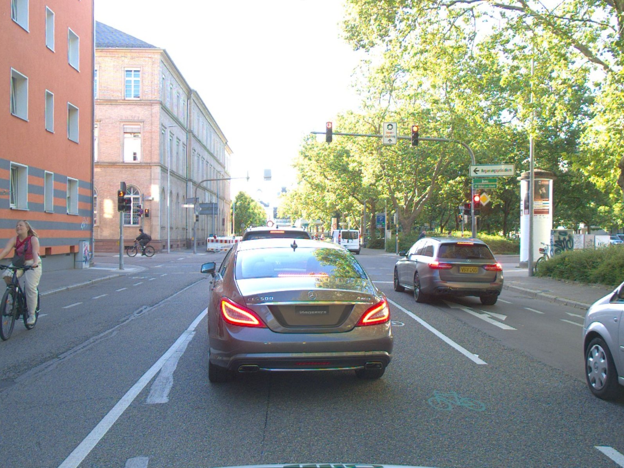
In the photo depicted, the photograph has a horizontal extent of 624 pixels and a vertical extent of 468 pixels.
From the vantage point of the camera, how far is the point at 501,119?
163 feet

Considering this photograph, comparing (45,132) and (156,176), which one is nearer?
(45,132)

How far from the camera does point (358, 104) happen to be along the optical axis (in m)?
47.7

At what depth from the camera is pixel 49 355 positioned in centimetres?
817

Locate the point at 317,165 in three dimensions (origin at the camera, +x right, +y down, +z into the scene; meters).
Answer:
(0.64, -7.40, 71.18)

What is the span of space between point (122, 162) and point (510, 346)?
38.9 meters

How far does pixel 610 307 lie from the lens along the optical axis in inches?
246

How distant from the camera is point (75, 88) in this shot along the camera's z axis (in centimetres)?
2465

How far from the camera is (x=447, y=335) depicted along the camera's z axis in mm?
9715

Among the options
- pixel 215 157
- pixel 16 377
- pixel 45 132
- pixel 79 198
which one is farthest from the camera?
pixel 215 157

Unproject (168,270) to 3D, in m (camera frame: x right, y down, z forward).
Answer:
(-6.05, 1.46, 26.43)

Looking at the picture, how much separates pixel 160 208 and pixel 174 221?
5.78 meters

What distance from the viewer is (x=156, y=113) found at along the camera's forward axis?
144 ft

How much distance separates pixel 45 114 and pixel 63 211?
144 inches

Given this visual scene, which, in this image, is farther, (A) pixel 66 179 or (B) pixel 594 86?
(A) pixel 66 179

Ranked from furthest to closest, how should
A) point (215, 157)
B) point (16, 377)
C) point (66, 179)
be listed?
1. point (215, 157)
2. point (66, 179)
3. point (16, 377)

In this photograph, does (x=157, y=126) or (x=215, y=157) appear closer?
(x=157, y=126)

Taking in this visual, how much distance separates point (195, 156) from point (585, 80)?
44.6 meters

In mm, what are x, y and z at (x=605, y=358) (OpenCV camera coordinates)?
(2870, 1159, 6214)

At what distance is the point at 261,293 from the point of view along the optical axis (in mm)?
5693

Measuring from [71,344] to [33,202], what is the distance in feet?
43.8

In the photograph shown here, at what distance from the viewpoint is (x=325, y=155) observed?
240ft

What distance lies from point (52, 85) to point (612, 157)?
62.5ft
